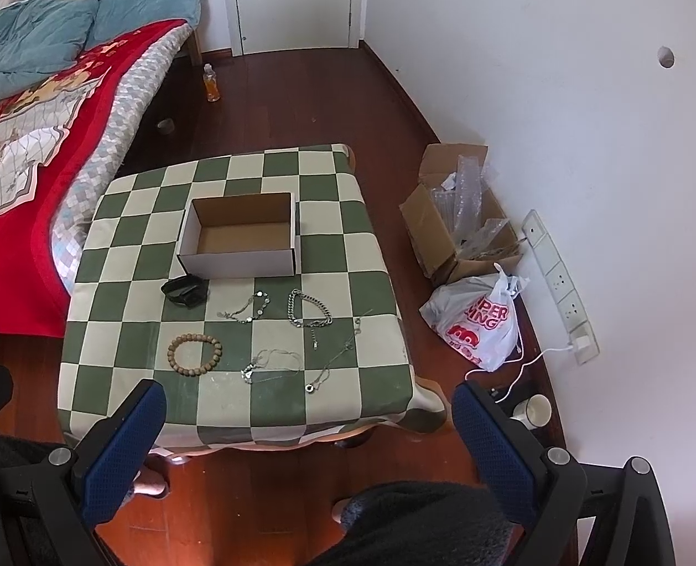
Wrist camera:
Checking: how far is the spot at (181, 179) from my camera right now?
about 25.1 in

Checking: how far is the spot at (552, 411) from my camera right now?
about 31.6 in

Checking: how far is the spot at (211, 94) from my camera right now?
about 61.5 in

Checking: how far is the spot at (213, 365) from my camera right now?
about 17.4 in

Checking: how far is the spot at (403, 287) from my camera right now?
about 41.8 in

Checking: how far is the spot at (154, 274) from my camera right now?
about 20.2 in

